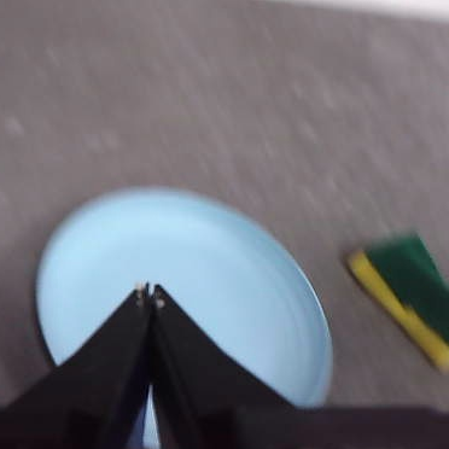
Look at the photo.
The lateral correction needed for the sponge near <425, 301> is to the right.
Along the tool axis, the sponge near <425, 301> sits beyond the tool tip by 271 millimeters.
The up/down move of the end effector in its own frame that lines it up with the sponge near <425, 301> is 160 millimeters down.
